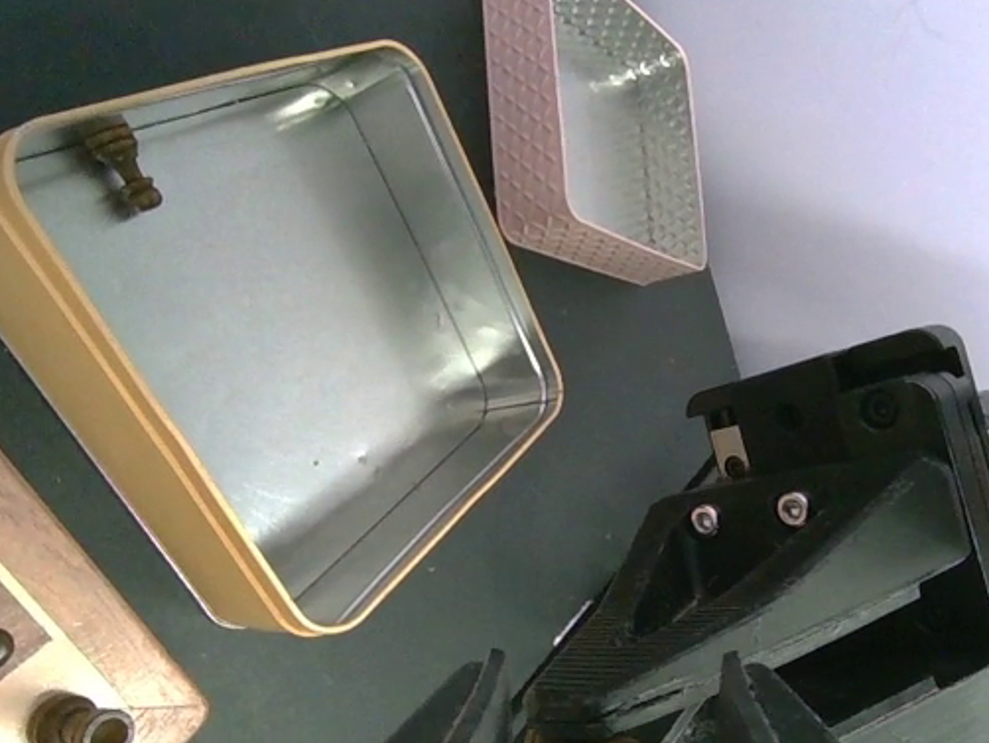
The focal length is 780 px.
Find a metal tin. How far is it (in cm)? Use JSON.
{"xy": [97, 351], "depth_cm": 22.1}
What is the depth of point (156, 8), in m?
0.29
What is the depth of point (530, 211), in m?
0.44
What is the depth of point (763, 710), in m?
0.07
